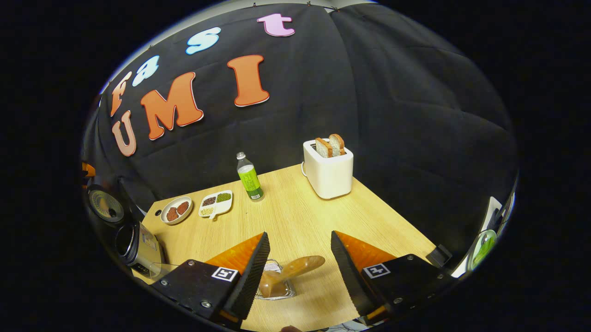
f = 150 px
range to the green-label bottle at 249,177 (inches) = 19.5
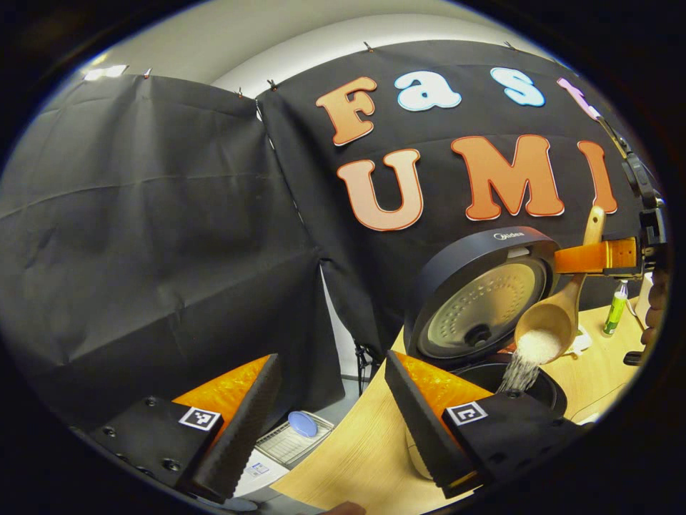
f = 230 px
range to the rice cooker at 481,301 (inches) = 9.9
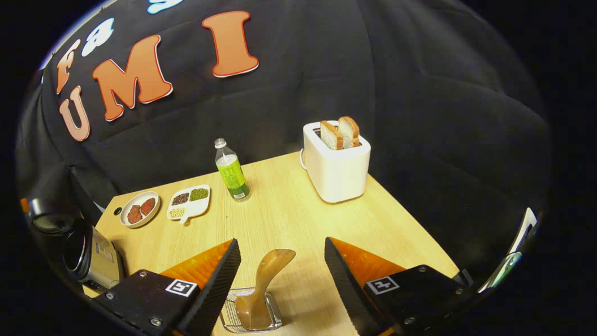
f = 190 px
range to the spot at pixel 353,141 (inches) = 15.8
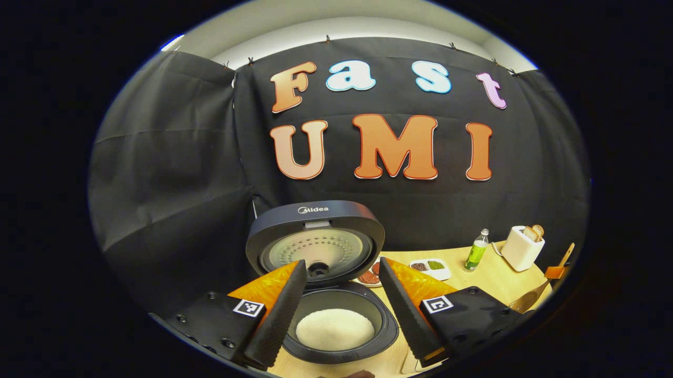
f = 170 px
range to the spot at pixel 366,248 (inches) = 11.2
